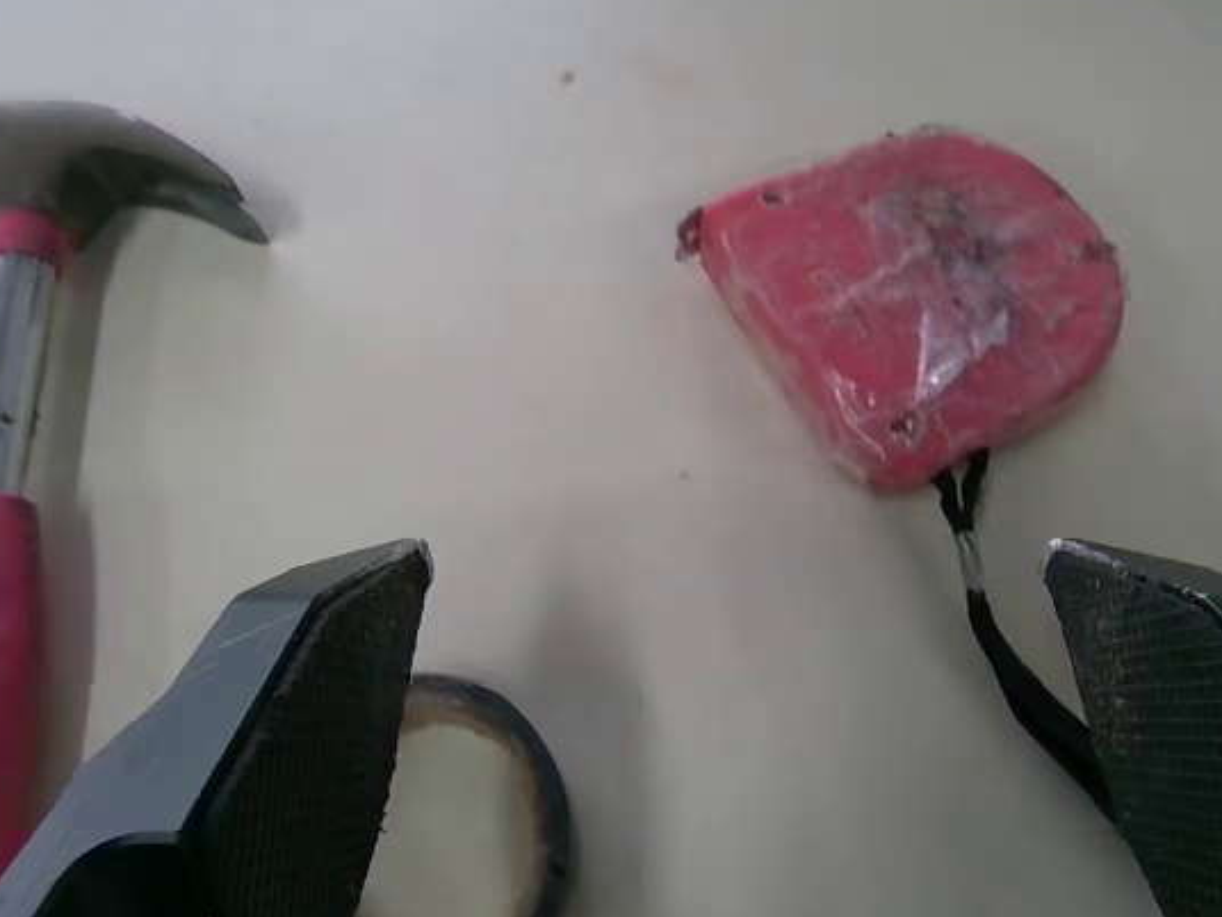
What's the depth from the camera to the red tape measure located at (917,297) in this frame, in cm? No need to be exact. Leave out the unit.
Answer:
14
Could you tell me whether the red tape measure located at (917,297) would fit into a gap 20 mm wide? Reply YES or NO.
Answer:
NO
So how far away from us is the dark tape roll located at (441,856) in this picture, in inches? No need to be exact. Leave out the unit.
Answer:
5
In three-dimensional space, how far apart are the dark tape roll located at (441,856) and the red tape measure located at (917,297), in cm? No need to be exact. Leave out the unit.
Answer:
10
